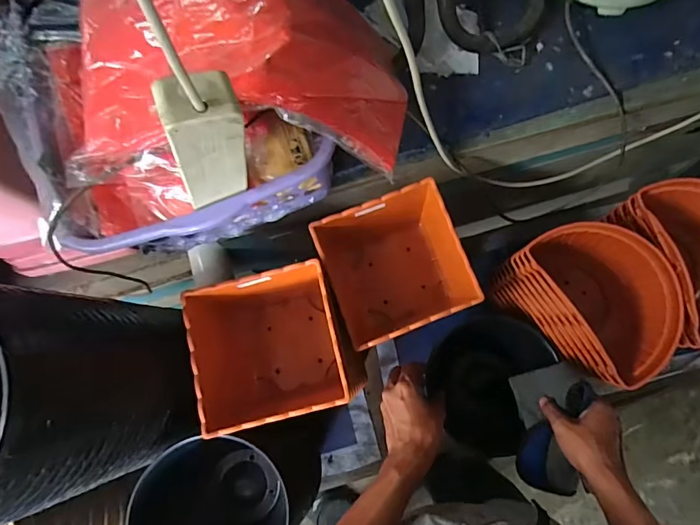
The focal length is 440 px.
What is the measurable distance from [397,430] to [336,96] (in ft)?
1.304

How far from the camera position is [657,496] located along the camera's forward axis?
3.914 feet

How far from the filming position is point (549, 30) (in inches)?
24.03

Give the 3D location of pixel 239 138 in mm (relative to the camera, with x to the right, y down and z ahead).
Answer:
(-88, -102, 372)

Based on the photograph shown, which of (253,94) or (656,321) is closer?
(253,94)

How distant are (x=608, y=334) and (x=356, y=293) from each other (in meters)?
0.383

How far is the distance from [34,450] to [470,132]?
59.6 centimetres

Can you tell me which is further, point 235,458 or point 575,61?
point 235,458

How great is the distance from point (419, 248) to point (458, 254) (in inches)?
5.77

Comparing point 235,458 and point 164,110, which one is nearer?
point 164,110

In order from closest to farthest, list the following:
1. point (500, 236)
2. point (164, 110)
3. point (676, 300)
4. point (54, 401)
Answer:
point (164, 110)
point (54, 401)
point (676, 300)
point (500, 236)

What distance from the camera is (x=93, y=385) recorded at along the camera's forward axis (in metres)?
0.468

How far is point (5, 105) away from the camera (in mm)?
521

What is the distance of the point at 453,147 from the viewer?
620 millimetres

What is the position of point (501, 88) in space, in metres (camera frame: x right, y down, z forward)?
(0.218, -0.250, 0.612)

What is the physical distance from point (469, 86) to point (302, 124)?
0.978 feet

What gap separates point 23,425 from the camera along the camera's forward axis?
1.295ft

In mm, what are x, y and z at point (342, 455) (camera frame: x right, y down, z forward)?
(-12, 384, 884)

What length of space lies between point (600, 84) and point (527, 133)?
0.117m

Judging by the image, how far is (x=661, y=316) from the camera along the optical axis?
0.510 metres

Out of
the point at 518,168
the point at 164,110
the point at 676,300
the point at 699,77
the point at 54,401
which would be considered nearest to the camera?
the point at 164,110

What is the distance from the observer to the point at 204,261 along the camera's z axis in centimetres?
77.0

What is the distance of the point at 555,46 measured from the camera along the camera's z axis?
0.607m
